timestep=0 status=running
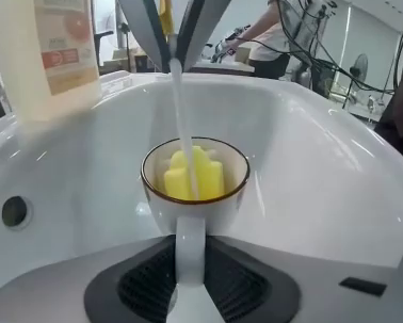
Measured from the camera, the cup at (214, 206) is 10.2 cm away.
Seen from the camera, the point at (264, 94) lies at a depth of 24.3 cm.
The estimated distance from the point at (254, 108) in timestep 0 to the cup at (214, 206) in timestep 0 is 20.1 cm.
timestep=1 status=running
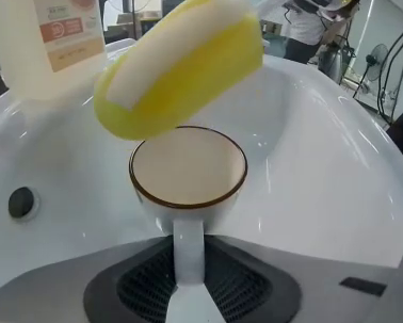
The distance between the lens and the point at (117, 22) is 233.5 cm.
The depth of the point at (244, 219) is 16.3 cm.
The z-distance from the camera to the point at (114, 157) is 15.2 cm.
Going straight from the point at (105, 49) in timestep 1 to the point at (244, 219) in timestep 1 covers 23.7 cm.
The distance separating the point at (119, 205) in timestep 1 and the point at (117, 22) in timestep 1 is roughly 390.7 cm.
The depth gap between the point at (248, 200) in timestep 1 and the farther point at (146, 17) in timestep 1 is 212.8 cm.
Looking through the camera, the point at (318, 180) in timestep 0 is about 13.2 cm away.
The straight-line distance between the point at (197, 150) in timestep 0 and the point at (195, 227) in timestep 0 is 5.5 cm.
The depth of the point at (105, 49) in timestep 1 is 13.2 cm.
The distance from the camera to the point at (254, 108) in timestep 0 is 24.8 cm.
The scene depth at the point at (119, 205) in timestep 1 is 14.3 cm.
